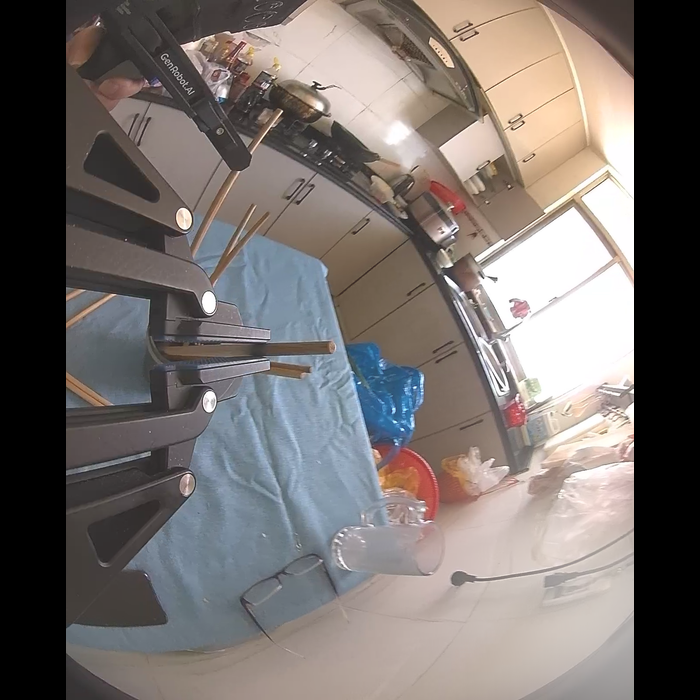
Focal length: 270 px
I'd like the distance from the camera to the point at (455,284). 62.7 inches
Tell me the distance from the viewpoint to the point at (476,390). 44.9 inches
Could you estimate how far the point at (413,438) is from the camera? 53.0 inches
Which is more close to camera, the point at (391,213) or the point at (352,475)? the point at (352,475)
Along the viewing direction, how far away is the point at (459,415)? 46.5 inches
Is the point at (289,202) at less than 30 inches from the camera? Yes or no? no
